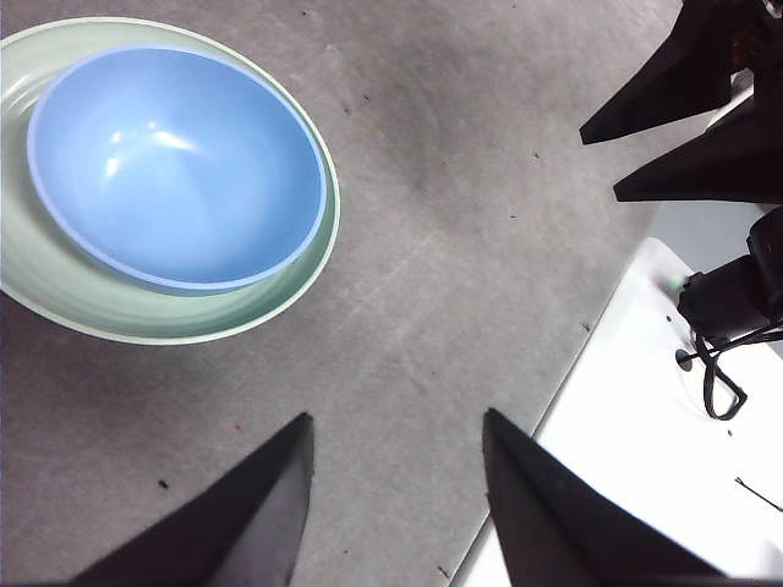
end effector lateral offset to the bowl at 179,165: 119 mm to the left
Up/down to aim the fingers at the bowl at 179,165 (camera frame): Up
